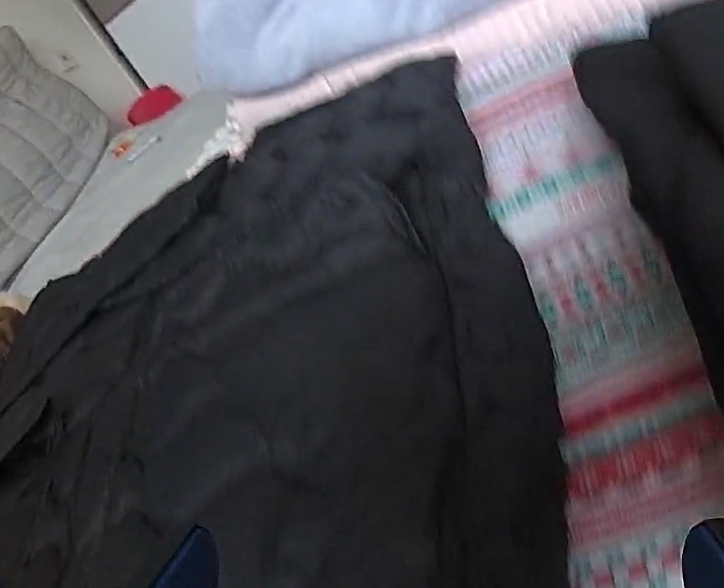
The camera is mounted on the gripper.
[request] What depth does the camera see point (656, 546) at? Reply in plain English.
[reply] Somewhere near 15.4 centimeters.
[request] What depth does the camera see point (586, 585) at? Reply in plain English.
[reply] Somewhere near 15.9 centimeters.
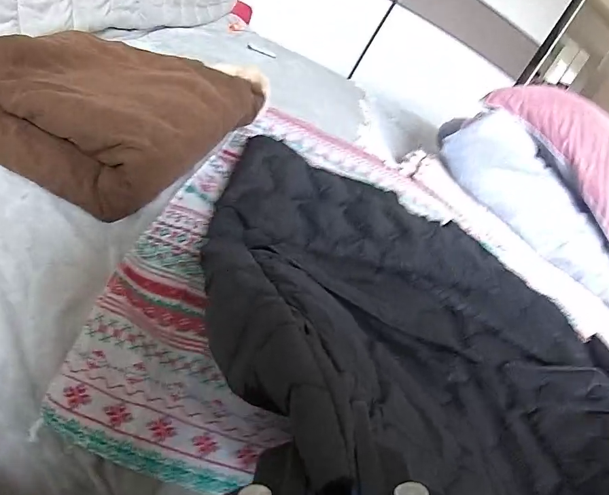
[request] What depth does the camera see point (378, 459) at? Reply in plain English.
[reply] Somewhere near 8.3 centimeters.
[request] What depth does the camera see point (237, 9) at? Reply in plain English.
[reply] Somewhere near 182.8 centimeters.
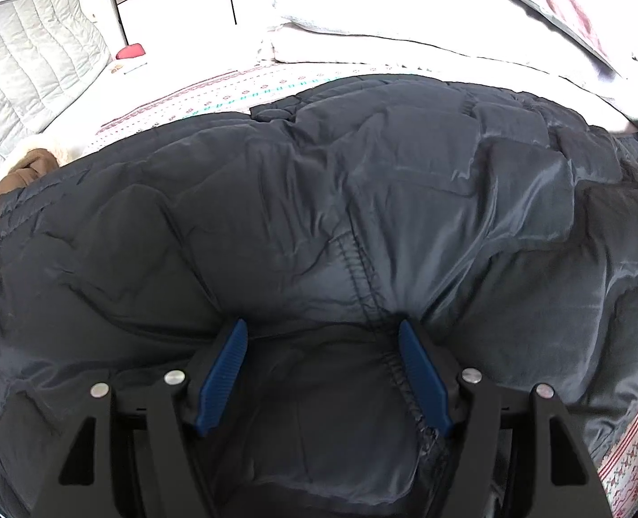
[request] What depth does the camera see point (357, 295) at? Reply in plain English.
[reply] Somewhere near 11.1 centimeters.
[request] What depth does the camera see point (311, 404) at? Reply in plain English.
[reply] Somewhere near 9.8 centimeters.
